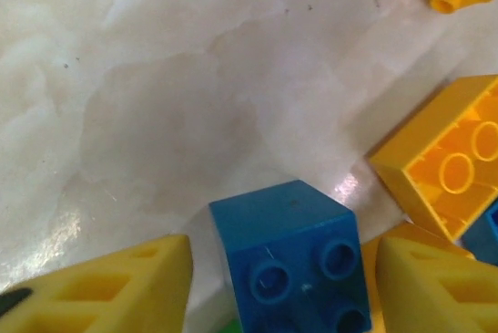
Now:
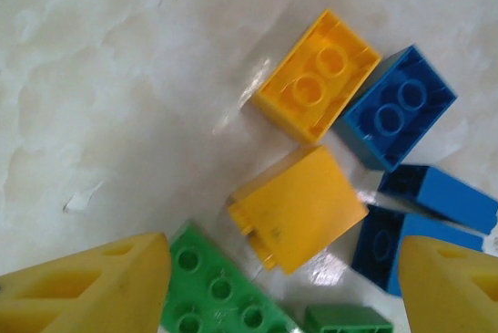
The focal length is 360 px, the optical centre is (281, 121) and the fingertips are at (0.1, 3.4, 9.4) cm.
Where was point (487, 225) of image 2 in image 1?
out of view
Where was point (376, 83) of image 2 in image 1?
out of view
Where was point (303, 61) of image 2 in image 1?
[458, 136]
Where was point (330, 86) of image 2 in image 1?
[477, 170]
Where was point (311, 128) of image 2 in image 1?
[447, 218]
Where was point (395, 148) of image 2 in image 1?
out of view
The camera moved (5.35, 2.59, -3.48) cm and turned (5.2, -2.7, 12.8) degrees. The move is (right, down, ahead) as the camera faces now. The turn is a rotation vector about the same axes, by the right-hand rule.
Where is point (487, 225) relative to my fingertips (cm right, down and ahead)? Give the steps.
In image 1: out of view, so can't triangulate
Estimated depth ≈ 14.8 cm
Right of the camera = (x - centre x) * depth / focal length = (487 - 281) * 14.8 / 360 = 8.5 cm
Down from the camera = (y - centre y) * depth / focal length = (225 - 121) * 14.8 / 360 = 4.3 cm
Offset = (right, down, depth) - fingertips = (8.5, 4.3, 14.8) - (0.1, 3.4, 9.4) = (8.4, 0.9, 5.4) cm
Would closing now pinch that exact spot? no
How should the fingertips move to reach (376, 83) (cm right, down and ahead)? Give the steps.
In image 1: out of view, so can't triangulate
Estimated depth ≈ 14.9 cm
Right of the camera = (x - centre x) * depth / focal length = (376 - 281) * 14.9 / 360 = 3.9 cm
Down from the camera = (y - centre y) * depth / focal length = (83 - 121) * 14.9 / 360 = -1.6 cm
Offset = (right, down, depth) - fingertips = (3.9, -1.6, 14.9) - (0.1, 3.4, 9.4) = (3.8, -5.0, 5.5) cm
Would closing now pinch that exact spot? no
